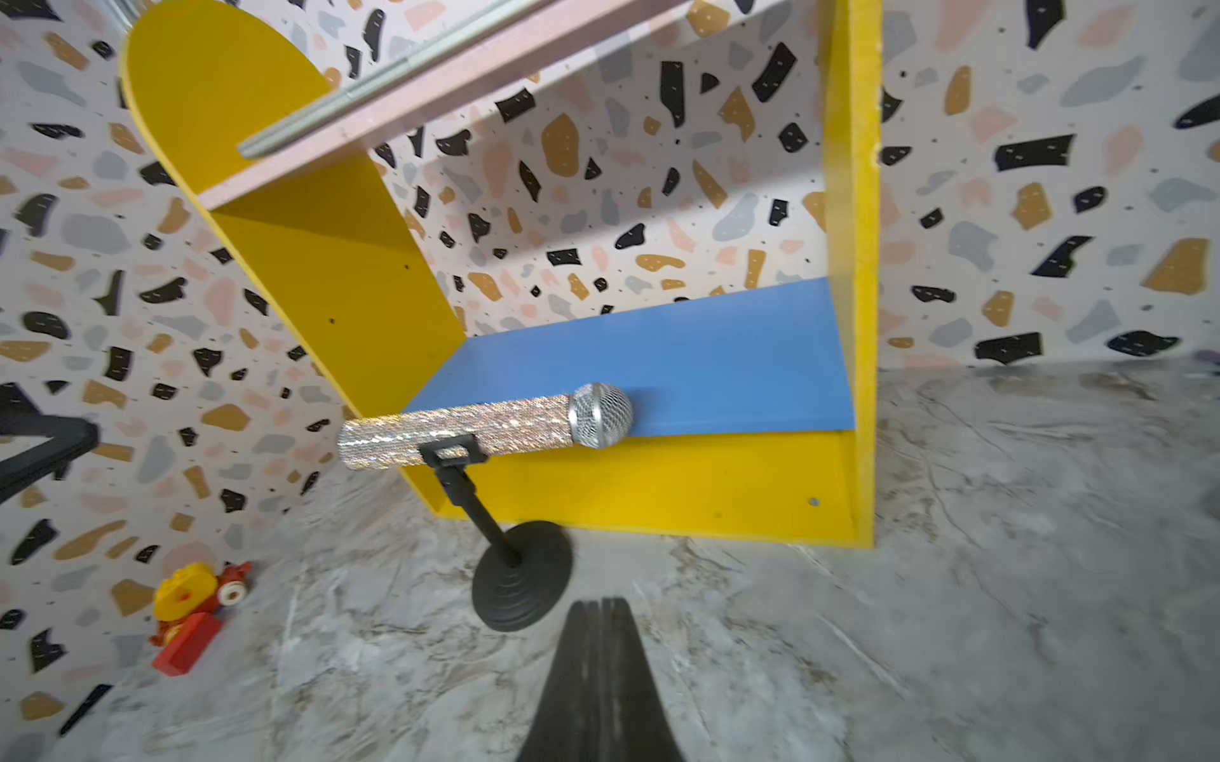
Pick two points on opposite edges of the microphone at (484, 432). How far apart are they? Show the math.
True size ≈ 23.4 cm
Opposite edges: (340, 455), (632, 410)
Size in the image = √((632 − 340)² + (455 − 410)²) = 295 px
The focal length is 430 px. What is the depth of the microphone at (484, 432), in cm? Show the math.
Depth = focal length × true size ÷ size in the image = 430 × 23.4 ÷ 295 = 34.1 cm
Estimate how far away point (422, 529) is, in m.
0.576
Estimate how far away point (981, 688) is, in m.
0.275
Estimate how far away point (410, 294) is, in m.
0.558
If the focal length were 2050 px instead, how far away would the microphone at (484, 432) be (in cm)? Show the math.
Depth = focal length × true size ÷ size in the image = 2050 × 23.4 ÷ 295 = 162.6 cm
